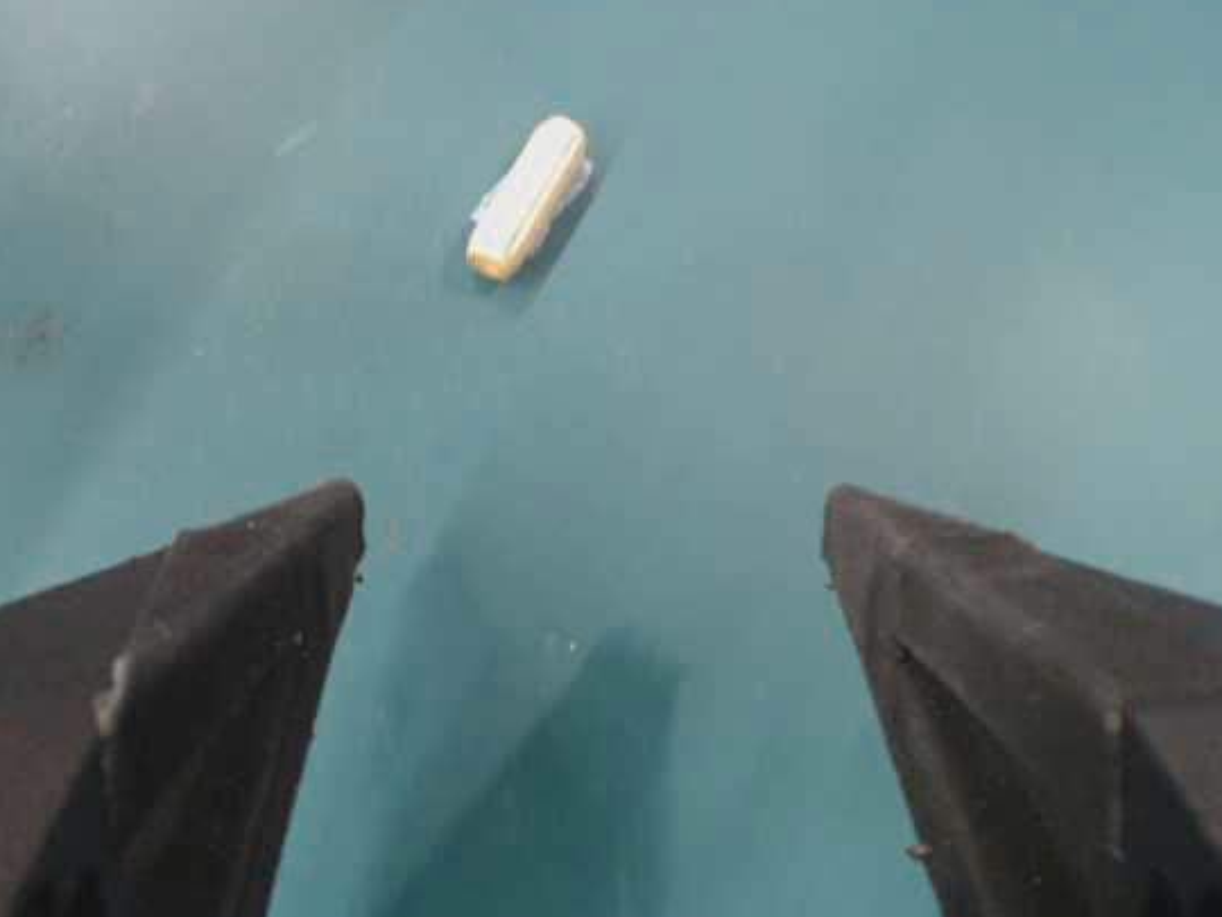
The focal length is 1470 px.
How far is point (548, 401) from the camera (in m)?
0.208
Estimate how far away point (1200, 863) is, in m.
0.079
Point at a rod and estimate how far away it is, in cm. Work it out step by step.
Pixel: (530, 200)
Edges: (476, 271), (582, 127)
Apparent span = √((582 - 476)² + (271 - 127)²) = 179 px
Physical span ≈ 2.7 cm
Depth = focal length × physical span / apparent span = 1470 × 2.7 / 179 = 22.2 cm
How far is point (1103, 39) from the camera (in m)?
0.244
